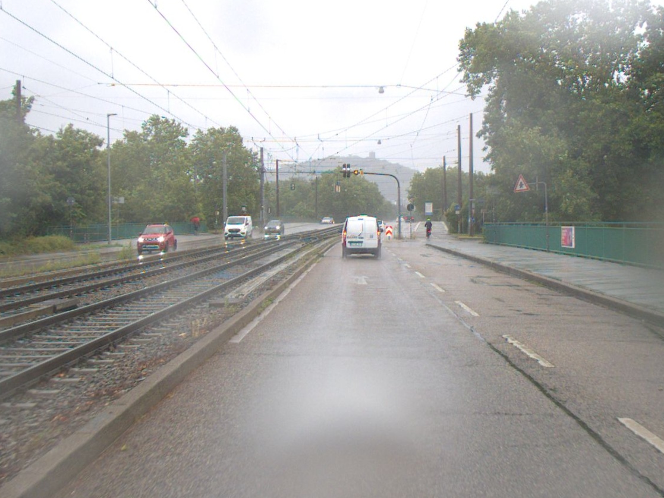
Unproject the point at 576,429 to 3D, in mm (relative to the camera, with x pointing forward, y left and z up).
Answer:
(7155, -1830, -1289)

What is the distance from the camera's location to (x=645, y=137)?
59.1 m

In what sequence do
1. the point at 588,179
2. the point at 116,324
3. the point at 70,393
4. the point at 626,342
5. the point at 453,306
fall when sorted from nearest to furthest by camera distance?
the point at 70,393
the point at 626,342
the point at 116,324
the point at 453,306
the point at 588,179

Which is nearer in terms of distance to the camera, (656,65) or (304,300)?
(304,300)

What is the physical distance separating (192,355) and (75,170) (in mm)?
66194

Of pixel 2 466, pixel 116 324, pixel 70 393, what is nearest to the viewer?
pixel 2 466

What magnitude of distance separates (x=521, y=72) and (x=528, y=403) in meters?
58.7

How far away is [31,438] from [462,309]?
11.2 meters

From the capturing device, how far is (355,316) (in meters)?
16.0

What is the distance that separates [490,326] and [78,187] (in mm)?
59518

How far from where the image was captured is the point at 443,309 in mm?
17430

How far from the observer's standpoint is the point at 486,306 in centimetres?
1799

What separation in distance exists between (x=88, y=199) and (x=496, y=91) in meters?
30.2

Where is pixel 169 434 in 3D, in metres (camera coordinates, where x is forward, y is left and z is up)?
(7.05, 1.18, -1.27)

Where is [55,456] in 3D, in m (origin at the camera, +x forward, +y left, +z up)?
(5.85, 1.65, -1.18)

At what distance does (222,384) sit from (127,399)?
1.50m

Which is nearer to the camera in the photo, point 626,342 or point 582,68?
point 626,342

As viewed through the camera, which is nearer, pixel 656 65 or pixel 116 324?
pixel 116 324

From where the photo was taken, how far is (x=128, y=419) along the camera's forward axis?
7.18 m

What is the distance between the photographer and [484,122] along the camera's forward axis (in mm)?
63652

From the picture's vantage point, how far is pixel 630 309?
1734 centimetres

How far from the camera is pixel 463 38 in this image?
68131 mm

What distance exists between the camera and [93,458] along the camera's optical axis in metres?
6.14
